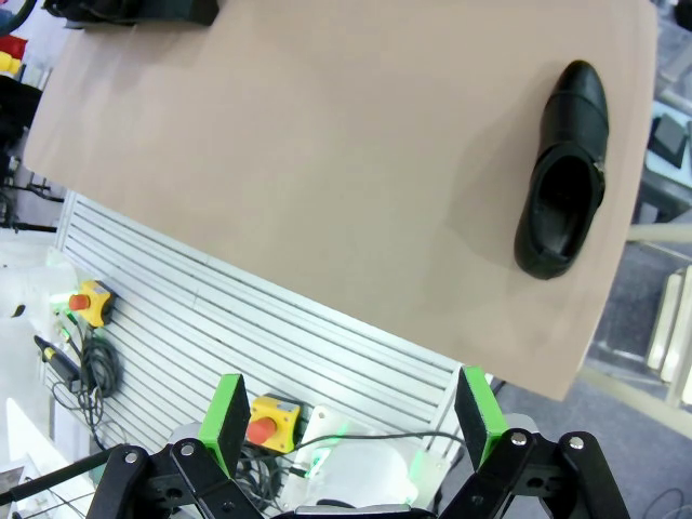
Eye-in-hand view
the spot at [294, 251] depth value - 50 centimetres
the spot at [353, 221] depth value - 48 centimetres
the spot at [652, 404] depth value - 60 centimetres
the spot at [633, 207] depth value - 38 centimetres
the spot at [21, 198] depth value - 207 centimetres
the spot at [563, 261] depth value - 33 centimetres
